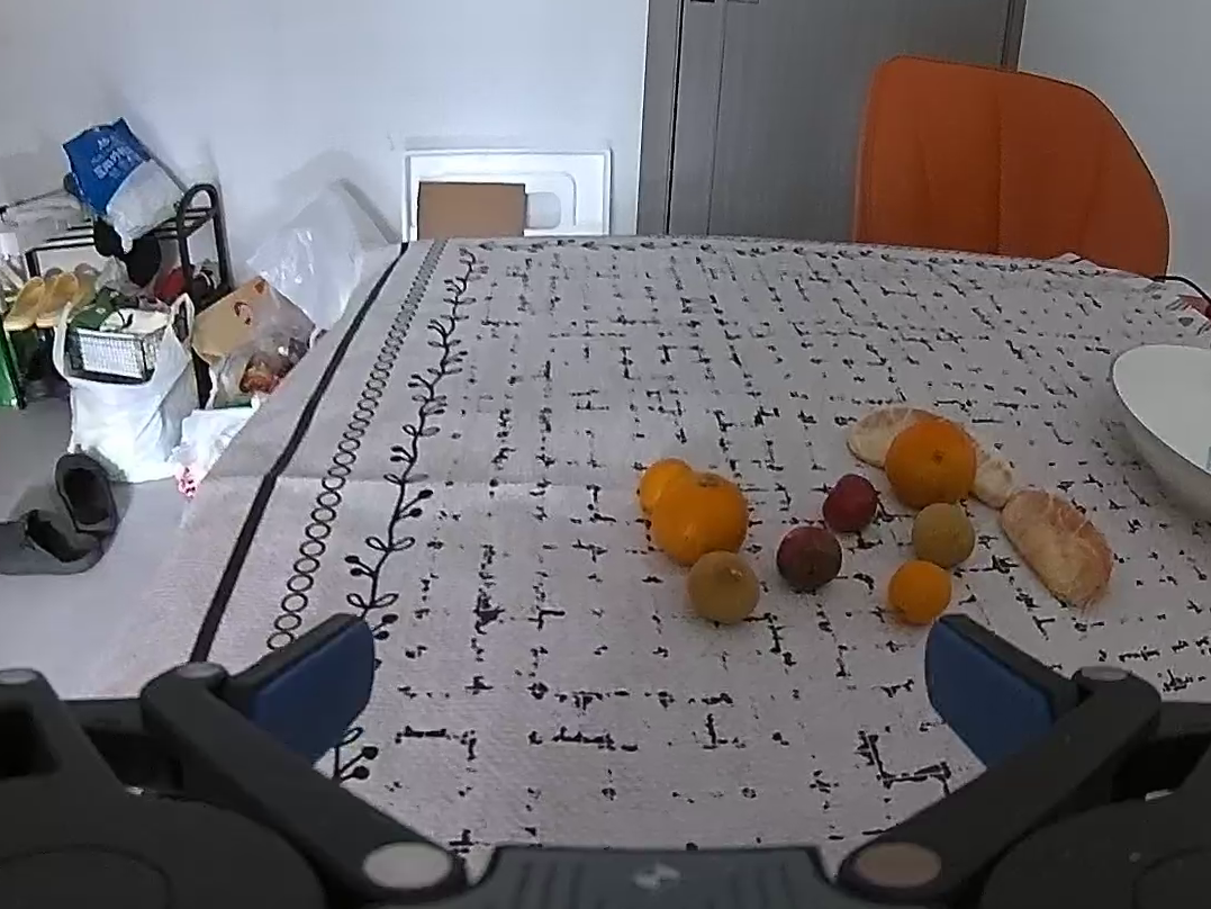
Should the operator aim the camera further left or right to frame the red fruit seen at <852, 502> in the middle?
Right

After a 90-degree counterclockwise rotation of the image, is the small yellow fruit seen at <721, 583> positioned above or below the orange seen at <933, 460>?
Below

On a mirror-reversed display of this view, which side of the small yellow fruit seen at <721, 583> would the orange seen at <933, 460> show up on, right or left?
Left

